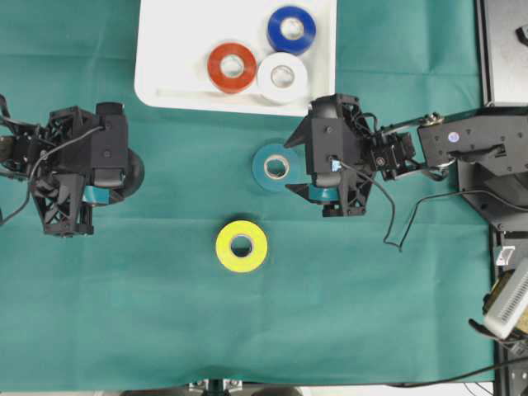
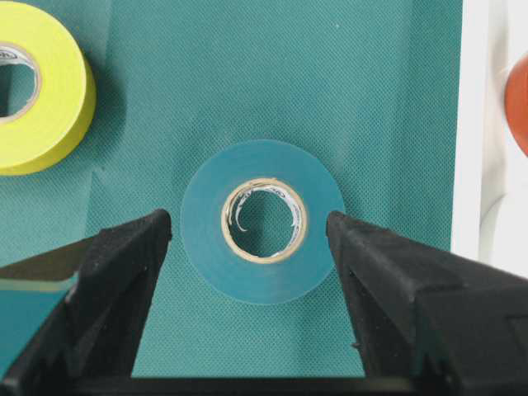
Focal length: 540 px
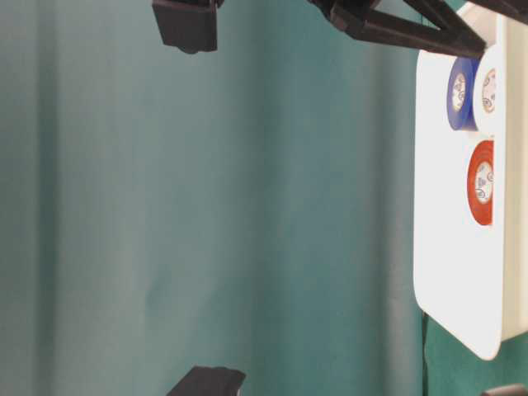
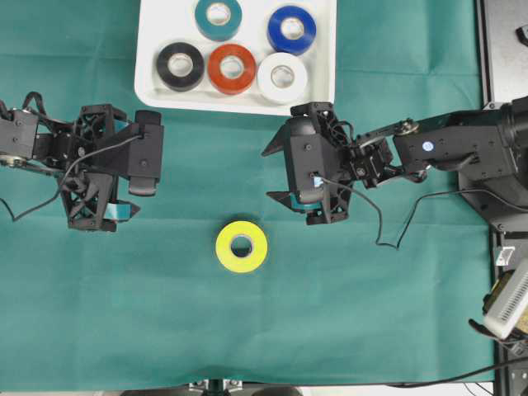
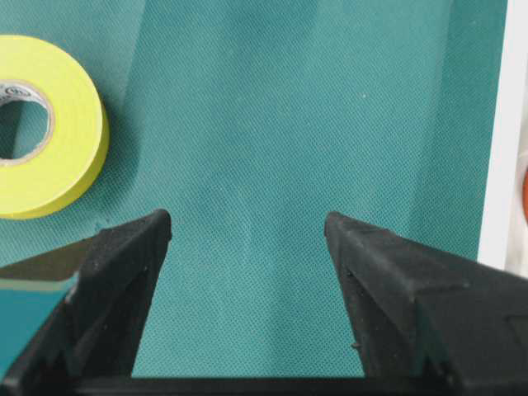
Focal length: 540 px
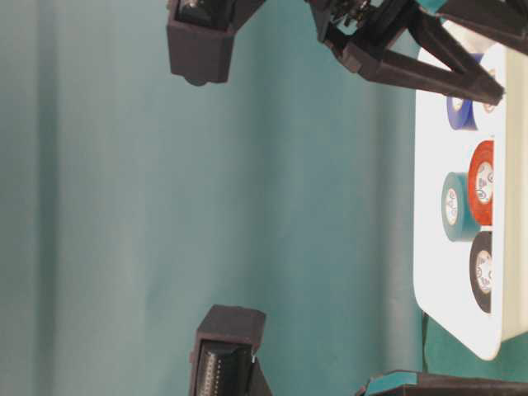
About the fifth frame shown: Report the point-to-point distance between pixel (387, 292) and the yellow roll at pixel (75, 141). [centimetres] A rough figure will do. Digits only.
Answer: 16
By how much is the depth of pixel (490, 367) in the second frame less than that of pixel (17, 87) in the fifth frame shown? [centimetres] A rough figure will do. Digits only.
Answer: 14
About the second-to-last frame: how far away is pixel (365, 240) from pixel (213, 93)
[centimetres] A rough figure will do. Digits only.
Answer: 15
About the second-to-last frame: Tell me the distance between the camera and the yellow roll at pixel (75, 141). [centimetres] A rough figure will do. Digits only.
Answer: 22
